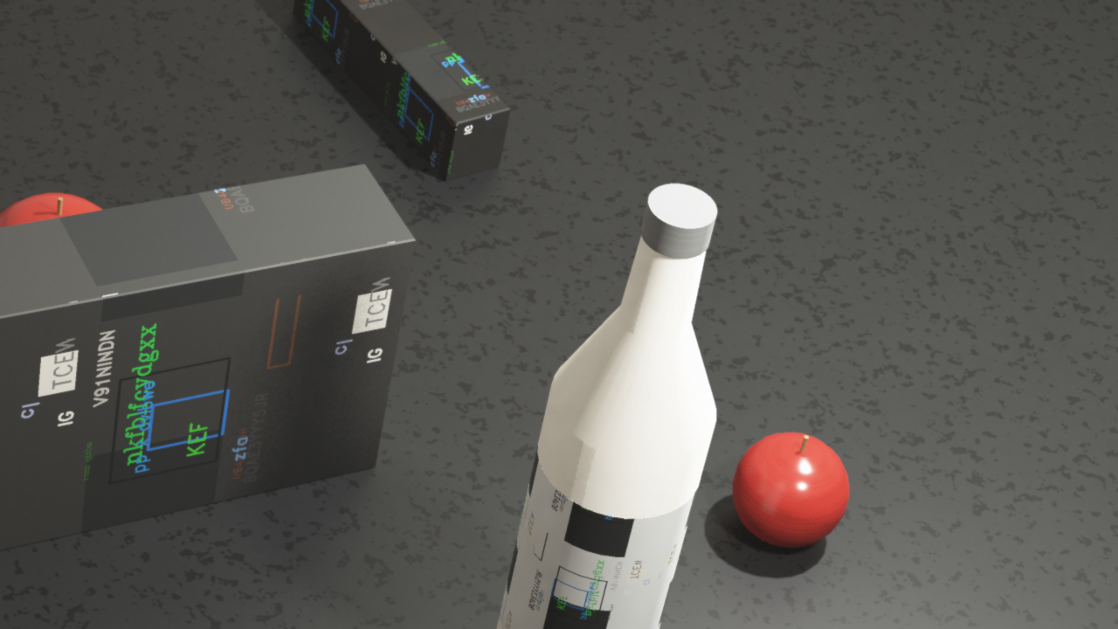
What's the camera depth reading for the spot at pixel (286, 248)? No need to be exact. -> Maybe 1.5 m.
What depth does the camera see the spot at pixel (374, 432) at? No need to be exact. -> 1.6 m, roughly.
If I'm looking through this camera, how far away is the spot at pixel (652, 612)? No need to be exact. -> It's 1.4 m away.
